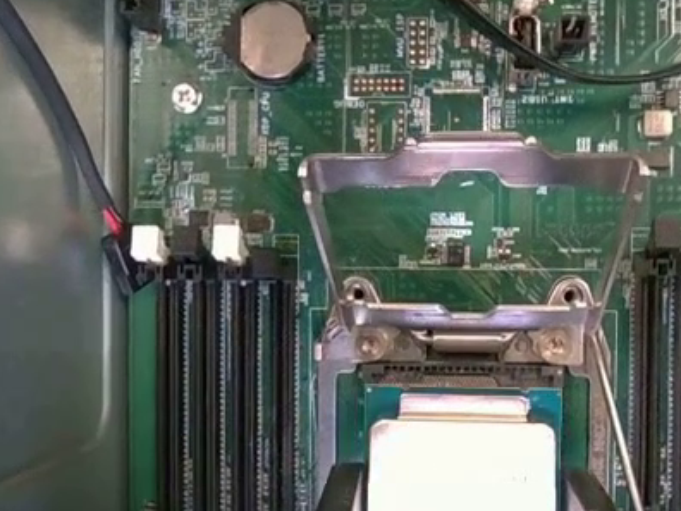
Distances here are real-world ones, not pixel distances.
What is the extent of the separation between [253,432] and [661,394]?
0.348 ft

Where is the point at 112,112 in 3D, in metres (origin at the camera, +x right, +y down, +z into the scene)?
(-0.060, -0.038, 0.188)

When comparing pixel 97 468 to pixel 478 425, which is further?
pixel 97 468

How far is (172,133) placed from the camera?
0.627ft

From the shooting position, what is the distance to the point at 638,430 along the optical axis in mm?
163

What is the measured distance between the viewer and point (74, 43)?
0.565ft

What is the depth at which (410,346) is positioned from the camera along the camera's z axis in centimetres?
17.2

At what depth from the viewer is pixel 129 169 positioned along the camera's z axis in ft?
0.632

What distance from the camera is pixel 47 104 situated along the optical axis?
0.529ft

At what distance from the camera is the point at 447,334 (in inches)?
6.69

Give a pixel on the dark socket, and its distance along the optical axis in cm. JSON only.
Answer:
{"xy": [454, 374], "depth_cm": 17.0}

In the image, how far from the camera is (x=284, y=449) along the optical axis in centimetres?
17.9

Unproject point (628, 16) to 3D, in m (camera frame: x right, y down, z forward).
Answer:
(0.074, -0.062, 0.171)

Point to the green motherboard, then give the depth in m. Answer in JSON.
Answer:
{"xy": [374, 83], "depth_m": 0.182}

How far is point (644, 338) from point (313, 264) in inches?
3.44

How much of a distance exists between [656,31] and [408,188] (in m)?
0.075

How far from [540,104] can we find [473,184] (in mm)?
27

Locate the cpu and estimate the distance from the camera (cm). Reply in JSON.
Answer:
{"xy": [461, 504], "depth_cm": 13.7}

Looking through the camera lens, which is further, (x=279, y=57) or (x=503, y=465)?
(x=279, y=57)
